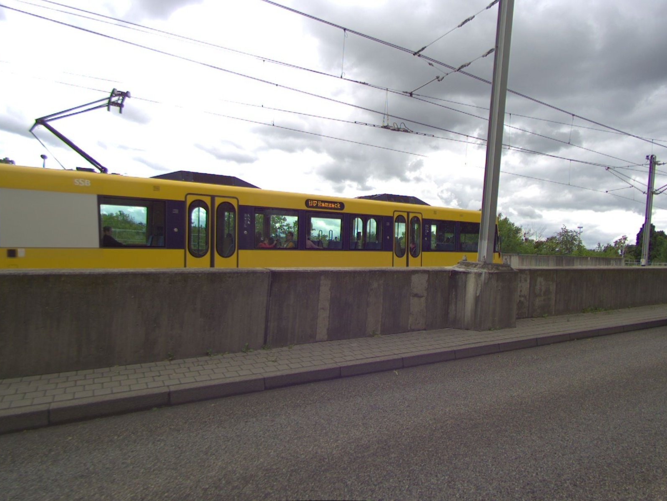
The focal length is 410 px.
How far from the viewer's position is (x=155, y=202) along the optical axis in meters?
12.5

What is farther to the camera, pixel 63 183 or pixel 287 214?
pixel 287 214

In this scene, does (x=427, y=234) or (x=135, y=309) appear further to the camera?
(x=427, y=234)

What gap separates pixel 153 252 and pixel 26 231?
2.58 meters

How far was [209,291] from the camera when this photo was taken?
5.24 metres

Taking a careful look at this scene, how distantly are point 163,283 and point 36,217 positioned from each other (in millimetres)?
6050

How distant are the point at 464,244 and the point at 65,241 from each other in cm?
1401

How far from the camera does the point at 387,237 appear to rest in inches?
662

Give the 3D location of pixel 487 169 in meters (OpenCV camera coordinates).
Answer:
(3.00, -1.51, 8.02)

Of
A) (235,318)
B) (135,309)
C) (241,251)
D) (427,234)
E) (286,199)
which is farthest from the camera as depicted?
(427,234)

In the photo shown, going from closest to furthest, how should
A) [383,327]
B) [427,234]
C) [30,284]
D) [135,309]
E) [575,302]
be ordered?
[30,284] < [135,309] < [383,327] < [575,302] < [427,234]

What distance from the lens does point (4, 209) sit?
8793mm

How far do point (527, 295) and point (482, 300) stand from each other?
2050 mm

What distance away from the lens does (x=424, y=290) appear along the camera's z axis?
7.23m

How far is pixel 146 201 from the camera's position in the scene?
12.4m

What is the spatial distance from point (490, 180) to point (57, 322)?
723cm

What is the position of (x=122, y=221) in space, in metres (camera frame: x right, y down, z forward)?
(-6.21, -0.81, 12.04)

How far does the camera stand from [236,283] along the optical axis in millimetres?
5422

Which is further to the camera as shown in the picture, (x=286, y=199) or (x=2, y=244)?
(x=286, y=199)

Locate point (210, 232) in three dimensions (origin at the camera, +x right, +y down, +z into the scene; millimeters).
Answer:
(-3313, -474, 11058)

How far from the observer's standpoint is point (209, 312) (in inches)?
206

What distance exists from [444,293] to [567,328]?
2.52m

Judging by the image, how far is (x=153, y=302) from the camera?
4.88 m
